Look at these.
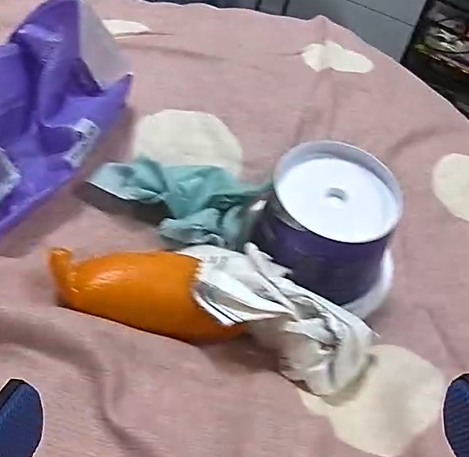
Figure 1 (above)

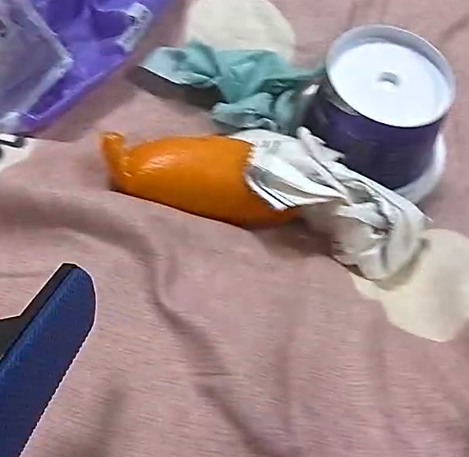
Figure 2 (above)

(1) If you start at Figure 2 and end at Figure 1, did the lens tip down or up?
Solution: up
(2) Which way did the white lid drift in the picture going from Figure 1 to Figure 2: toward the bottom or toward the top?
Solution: toward the top
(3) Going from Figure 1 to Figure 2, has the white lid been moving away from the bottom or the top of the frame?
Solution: the bottom
